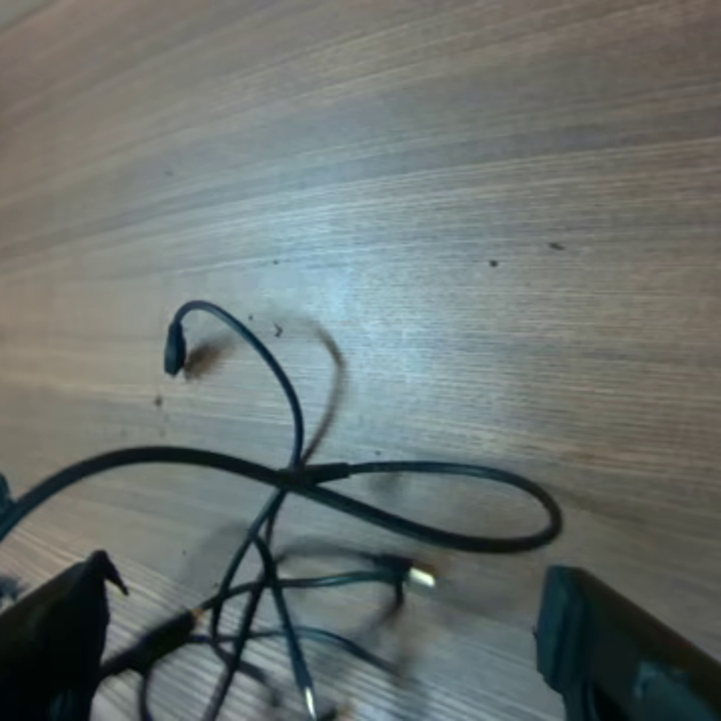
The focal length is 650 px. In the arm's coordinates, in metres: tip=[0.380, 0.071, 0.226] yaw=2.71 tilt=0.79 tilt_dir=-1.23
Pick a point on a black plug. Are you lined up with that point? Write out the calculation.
Black plug: at (175, 343)
Going straight down, the gripper lands at: (637, 485)
Offset right in the image ≈ -0.310 m
Offset up in the image ≈ 0.084 m
Image right, in the arm's axes = (cos(yaw), sin(yaw)) = (cos(2.71), sin(2.71)) = (-0.908, 0.418)
Image up, in the arm's axes = (-sin(yaw), cos(yaw)) = (-0.418, -0.908)
Move = offset right × image right + offset up × image up = -0.310 × (-0.908, 0.418) + 0.084 × (-0.418, -0.908) = (0.246, -0.206) m
Goal = tip + move = (0.380, 0.071) + (0.246, -0.206) = (0.626, -0.135) m
Length of the move = √(0.246² + (-0.206)²) = 0.321 m
Lined up (within 0.02 m)? 0.321 ≥ 0.02, so no
